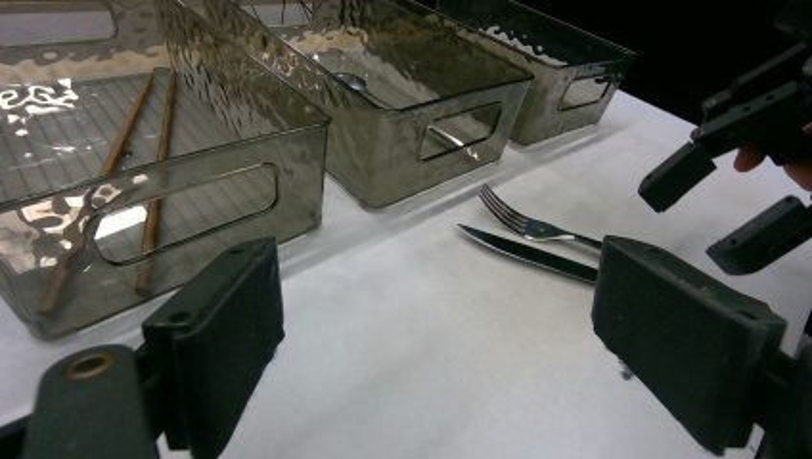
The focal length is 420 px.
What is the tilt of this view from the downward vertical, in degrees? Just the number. 49
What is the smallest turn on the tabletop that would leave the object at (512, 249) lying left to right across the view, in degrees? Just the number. 17
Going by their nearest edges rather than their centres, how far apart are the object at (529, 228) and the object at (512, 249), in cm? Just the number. 1.4
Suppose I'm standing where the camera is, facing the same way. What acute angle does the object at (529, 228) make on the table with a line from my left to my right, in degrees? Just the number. 34
